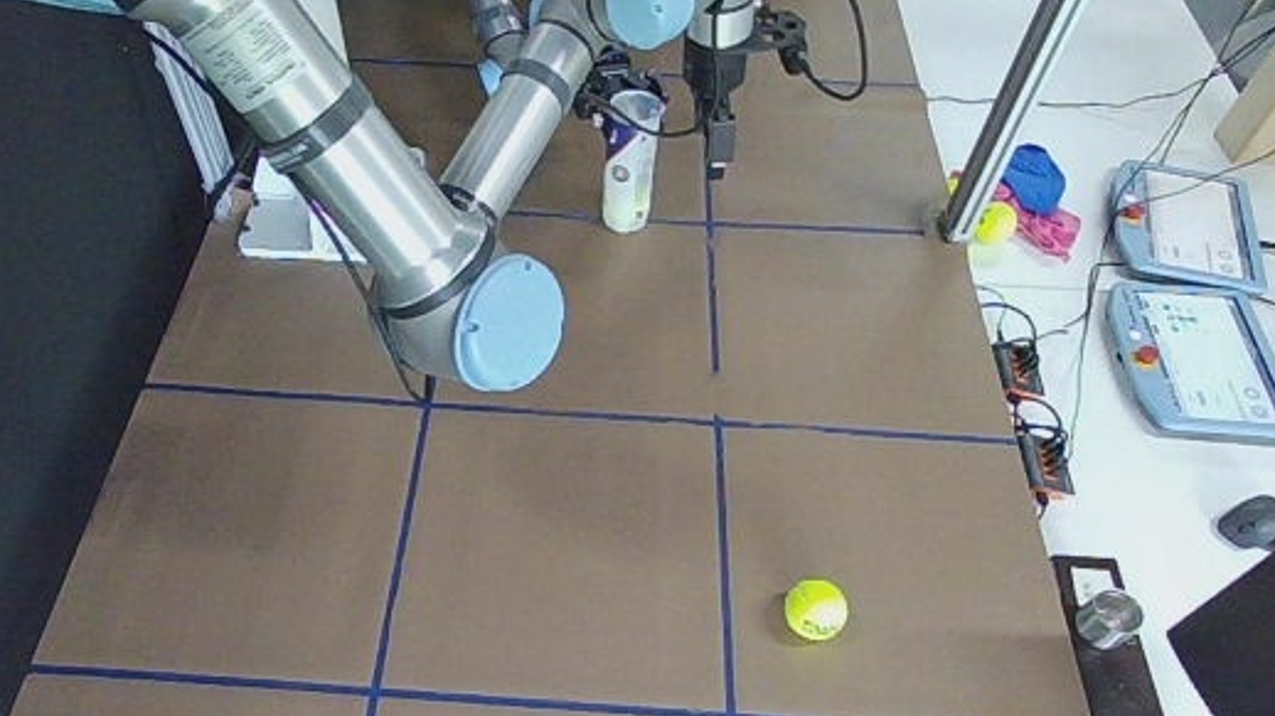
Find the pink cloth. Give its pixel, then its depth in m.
(1057, 232), 1.573 m
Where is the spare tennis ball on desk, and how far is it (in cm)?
(998, 222), 154.8 cm
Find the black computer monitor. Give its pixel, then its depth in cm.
(1263, 650), 88.4 cm
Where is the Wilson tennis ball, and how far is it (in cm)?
(815, 608), 102.0 cm
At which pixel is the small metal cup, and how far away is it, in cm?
(1106, 618), 107.9 cm
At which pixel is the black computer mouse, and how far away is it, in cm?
(1256, 522), 123.2 cm
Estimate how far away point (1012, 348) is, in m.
1.379
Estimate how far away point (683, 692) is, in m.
1.022
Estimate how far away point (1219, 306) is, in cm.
147.5
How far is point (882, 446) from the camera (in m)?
1.214
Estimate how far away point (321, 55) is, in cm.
64.6
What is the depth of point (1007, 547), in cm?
112.5
